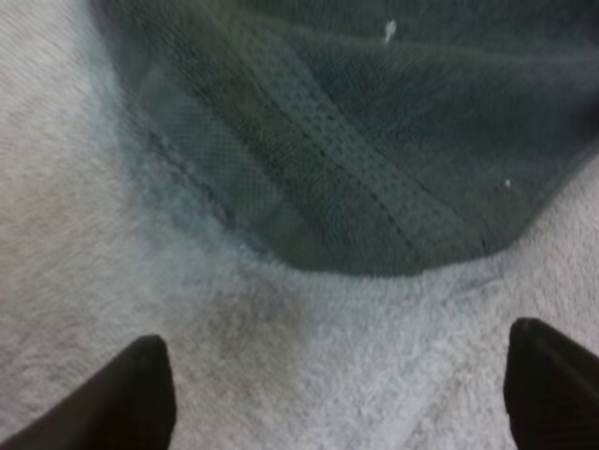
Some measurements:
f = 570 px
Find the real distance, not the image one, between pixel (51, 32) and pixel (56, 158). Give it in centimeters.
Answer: approximately 3.9 centimeters
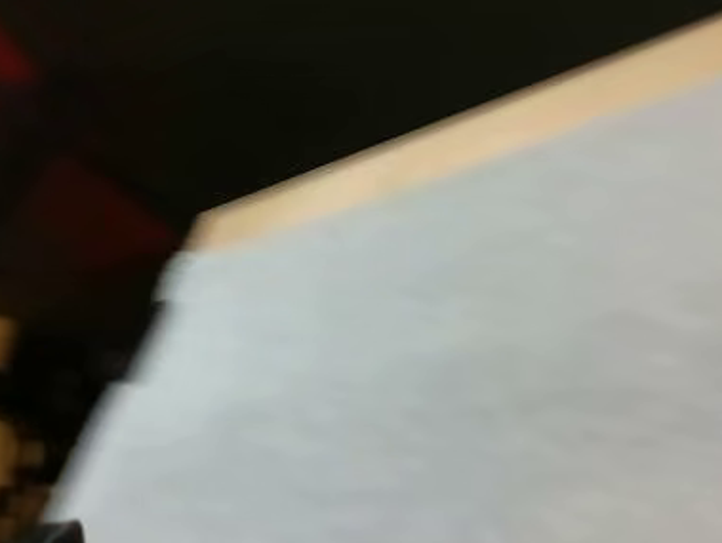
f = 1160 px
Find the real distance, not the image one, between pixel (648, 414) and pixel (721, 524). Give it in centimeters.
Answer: approximately 6.0 centimeters
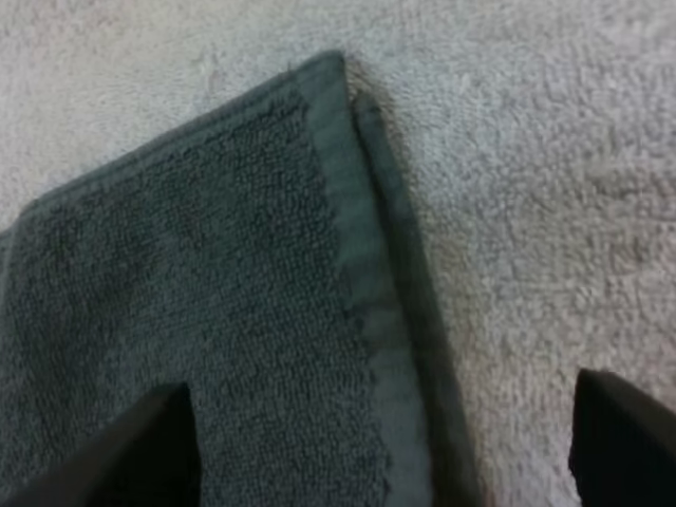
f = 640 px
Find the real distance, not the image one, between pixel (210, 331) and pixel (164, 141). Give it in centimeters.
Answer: approximately 5.8 centimeters
